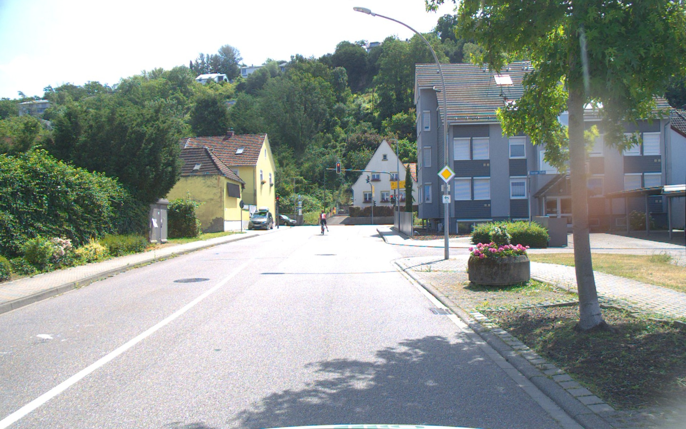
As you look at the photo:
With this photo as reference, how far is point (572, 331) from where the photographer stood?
6596mm

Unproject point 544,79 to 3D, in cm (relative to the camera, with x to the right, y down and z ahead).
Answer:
(260, -167, 768)

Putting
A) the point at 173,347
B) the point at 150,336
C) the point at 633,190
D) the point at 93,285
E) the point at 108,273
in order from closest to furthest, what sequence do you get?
the point at 173,347 → the point at 150,336 → the point at 93,285 → the point at 108,273 → the point at 633,190

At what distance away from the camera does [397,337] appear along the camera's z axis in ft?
23.2

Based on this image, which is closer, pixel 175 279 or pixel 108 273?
pixel 175 279

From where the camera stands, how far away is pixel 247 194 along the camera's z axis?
59.1 metres

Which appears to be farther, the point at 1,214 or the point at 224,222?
the point at 224,222

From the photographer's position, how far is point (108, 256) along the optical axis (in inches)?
809

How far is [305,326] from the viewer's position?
784cm

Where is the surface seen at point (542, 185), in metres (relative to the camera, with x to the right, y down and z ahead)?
(13.04, -1.62, 38.82)

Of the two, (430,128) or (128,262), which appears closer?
(128,262)

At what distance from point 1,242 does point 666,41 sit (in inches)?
617

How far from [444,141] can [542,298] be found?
1224 inches

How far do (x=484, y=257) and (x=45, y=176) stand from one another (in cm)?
1293

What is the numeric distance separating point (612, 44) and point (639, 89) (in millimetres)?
524

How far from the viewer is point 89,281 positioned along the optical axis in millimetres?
14178

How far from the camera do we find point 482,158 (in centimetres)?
3978

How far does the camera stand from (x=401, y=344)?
6.83m

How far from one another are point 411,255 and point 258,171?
132ft

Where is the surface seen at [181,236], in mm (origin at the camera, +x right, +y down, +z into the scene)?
(-9608, 1416, 33129)

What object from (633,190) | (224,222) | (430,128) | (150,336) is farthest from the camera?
(224,222)

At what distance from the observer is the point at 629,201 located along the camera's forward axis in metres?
39.1

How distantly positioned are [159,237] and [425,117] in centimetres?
2342
